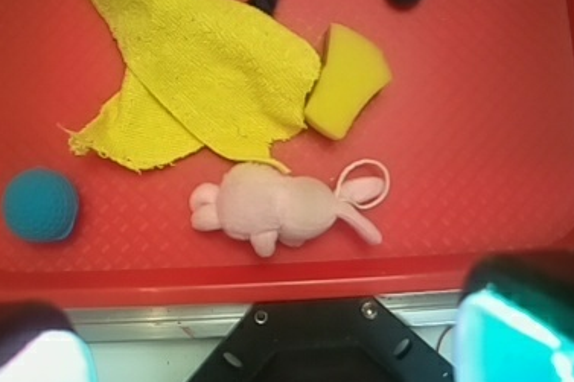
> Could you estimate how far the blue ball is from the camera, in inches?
10.3
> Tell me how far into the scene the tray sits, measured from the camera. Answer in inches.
11.5
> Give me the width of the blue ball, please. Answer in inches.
1.5
